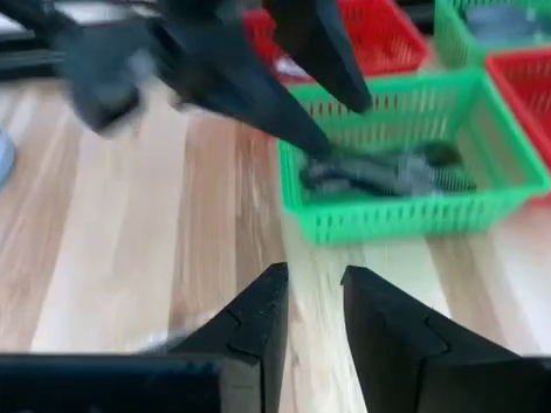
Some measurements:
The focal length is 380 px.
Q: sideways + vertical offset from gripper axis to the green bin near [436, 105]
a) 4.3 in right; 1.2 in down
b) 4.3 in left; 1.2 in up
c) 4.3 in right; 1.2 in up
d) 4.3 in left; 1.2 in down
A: c
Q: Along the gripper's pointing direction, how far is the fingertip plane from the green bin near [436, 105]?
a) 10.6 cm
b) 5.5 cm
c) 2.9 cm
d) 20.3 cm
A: d
